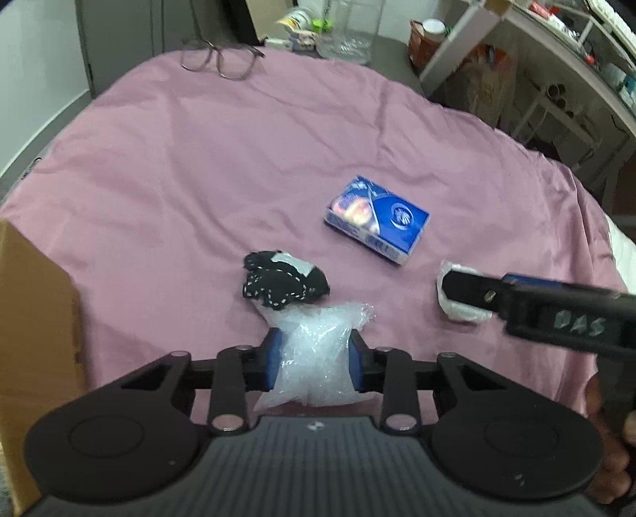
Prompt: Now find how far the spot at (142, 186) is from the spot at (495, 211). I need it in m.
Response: 0.35

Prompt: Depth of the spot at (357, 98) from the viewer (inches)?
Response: 13

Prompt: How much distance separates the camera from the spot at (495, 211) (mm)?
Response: 277

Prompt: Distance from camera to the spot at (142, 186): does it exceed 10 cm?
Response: Yes

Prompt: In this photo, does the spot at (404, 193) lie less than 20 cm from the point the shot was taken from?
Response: No

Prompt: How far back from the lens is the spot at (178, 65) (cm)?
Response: 33

